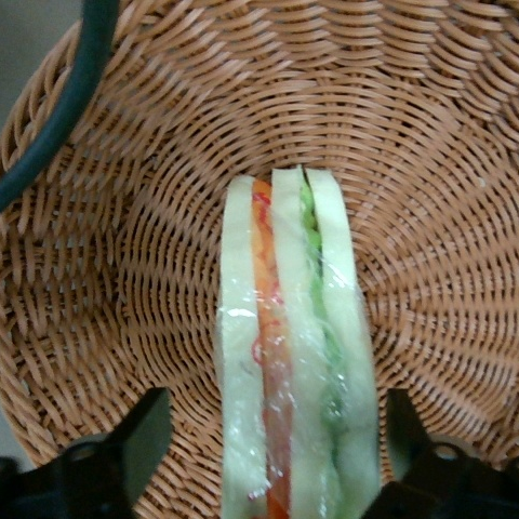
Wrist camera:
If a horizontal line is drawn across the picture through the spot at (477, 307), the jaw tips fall below it.
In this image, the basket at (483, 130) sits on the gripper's right.
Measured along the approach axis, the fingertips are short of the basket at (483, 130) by 4 cm.
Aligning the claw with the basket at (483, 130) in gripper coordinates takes 9 cm to the right and 11 cm up.
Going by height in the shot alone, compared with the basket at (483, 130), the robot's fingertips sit lower.
